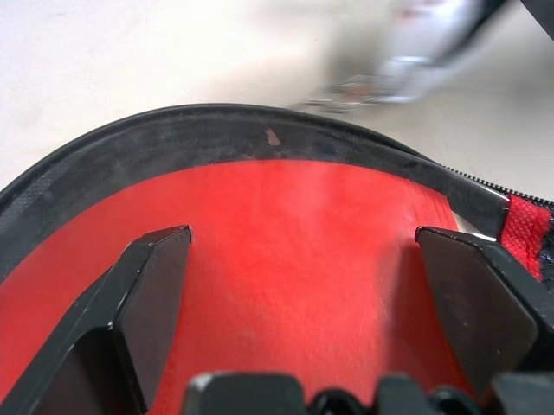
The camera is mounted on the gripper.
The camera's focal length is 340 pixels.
1. Depth of pixel (133, 402) from the viewer? Report lengths in cm. A rough figure will do.
7 cm
2. I want to know how far pixel (94, 238) is from the camera. Report lengths in cm. A rough figure will do.
11 cm
3. I'd like the distance from the camera to pixel (273, 175). Report lengths in cm. A rough figure will do.
12 cm
4. Say which is nearer to the lens: pixel (136, 208) or pixel (270, 328).
pixel (270, 328)
5. Tell me how far into the scene pixel (405, 234) sits, measured from the camera. Report lengths in cm. A rough figure will do.
11 cm
6. Could you tell me how far apart pixel (133, 402) and pixel (136, 208) really are? Report lengths in cm. A rough figure will do.
6 cm
7. How far from the camera would you say pixel (380, 288) is? Report lengths in cm. A rough figure will do.
10 cm
